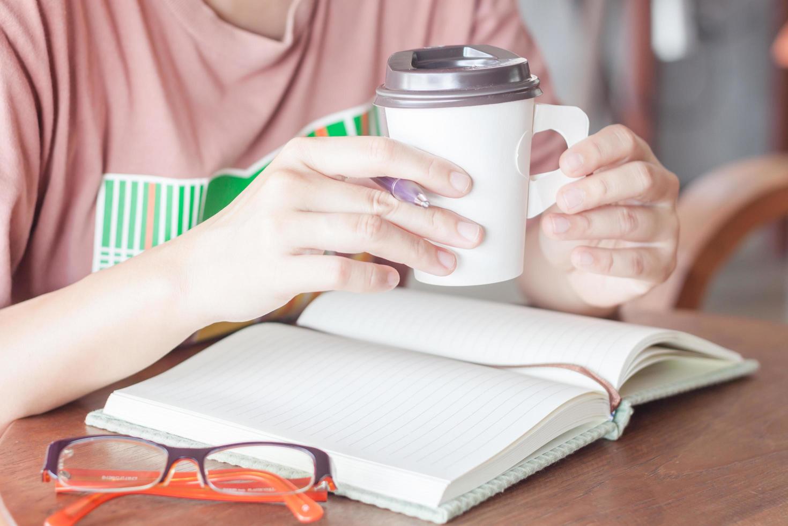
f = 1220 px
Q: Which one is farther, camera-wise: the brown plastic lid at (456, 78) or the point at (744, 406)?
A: point at (744, 406)
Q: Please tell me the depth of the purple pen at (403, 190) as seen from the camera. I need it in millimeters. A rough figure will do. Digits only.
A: 637
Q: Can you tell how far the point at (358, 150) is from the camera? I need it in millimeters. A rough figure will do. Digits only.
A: 624
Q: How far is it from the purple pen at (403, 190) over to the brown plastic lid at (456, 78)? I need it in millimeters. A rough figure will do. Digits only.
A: 72
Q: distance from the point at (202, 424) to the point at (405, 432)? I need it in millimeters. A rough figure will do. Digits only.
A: 110
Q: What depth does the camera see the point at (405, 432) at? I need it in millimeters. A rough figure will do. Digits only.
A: 634
